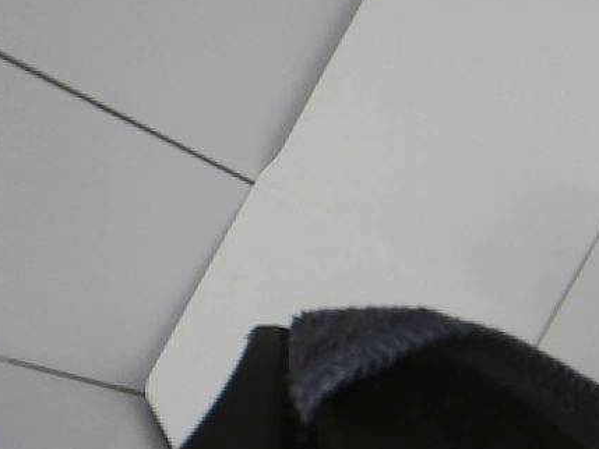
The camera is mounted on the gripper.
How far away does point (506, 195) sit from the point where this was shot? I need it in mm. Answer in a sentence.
Along the camera's viewing axis, point (506, 195) is 719 mm out.
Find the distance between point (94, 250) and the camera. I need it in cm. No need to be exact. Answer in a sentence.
In camera coordinates, point (94, 250) has a depth of 93 cm.
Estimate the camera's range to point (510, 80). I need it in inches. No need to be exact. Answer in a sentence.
The range from the camera to point (510, 80) is 30 in.
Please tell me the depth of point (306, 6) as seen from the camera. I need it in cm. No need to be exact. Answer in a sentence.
The depth of point (306, 6) is 97 cm.
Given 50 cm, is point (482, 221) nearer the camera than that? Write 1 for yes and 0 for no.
0
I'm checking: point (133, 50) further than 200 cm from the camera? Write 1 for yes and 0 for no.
0
